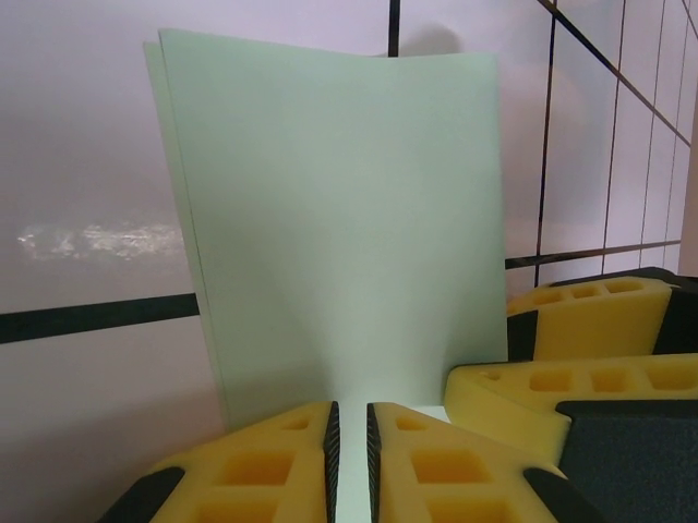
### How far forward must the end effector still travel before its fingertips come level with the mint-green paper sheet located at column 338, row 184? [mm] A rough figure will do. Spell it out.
twenty-five millimetres

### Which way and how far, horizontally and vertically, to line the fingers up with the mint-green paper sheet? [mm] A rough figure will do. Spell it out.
left: three millimetres; up: forty-five millimetres

